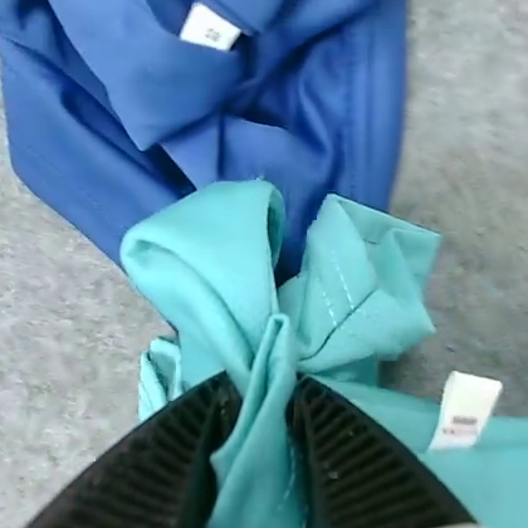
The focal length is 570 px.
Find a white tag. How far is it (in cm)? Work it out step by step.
Location: (214, 35)
Opposite edges: (187, 19), (234, 42)
Span in the image = √((234 - 187)² + (42 - 19)²) = 52 px
True span ≈ 1.5 cm
Depth = focal length · true span / span in the image = 570 · 1.5 / 52 = 16.4 cm
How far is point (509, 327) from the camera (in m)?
0.226
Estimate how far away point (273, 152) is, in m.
0.188
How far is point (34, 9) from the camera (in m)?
0.177
